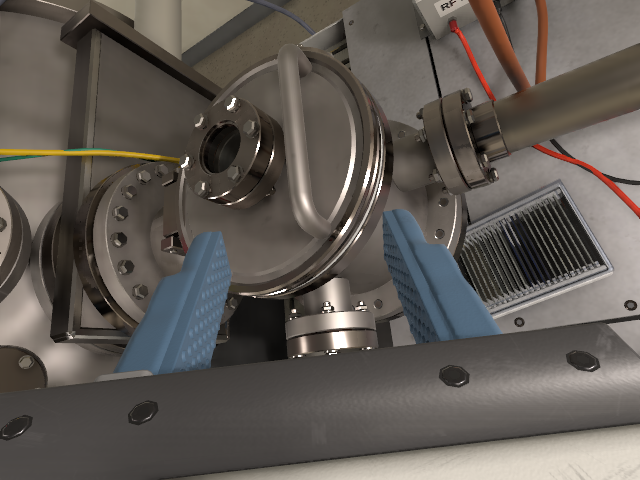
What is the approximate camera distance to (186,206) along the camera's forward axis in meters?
0.351

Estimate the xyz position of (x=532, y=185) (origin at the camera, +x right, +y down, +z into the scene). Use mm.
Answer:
(225, -58, 456)

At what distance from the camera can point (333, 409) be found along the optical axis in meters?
0.066

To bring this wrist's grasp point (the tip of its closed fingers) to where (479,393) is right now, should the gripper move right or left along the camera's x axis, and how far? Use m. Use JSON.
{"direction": "right", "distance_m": 0.030}

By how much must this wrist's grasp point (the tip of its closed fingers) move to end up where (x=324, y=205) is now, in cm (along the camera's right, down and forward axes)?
(0.9, -2.3, 10.8)

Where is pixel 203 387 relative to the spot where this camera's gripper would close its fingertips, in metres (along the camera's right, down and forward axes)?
(-0.014, 0.023, -0.091)

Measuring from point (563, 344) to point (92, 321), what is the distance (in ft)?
1.330

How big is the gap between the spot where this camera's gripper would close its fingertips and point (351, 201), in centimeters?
10.3

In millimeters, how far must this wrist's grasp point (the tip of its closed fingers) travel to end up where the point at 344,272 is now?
170

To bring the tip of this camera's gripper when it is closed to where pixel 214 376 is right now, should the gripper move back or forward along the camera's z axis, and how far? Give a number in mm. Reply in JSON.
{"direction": "back", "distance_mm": 89}

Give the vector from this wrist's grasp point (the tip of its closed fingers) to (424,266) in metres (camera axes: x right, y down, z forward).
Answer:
(0.035, 0.006, -0.043)

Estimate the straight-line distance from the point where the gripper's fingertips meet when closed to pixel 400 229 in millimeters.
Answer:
38

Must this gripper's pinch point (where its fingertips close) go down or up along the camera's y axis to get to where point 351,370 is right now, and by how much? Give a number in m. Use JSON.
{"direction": "down", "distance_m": 0.021}

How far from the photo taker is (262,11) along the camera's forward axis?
85.90 inches

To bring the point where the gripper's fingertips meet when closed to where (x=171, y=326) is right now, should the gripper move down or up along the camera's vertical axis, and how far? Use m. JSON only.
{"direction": "down", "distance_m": 0.020}

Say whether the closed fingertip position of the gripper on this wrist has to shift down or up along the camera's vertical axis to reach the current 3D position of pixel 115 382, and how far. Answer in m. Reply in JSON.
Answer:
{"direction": "down", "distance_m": 0.024}

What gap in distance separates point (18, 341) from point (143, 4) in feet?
1.425

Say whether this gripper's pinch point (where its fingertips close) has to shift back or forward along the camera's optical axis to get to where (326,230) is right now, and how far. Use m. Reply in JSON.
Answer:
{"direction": "forward", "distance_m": 0.098}

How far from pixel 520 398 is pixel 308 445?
32 millimetres

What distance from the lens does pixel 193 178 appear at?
28.9cm
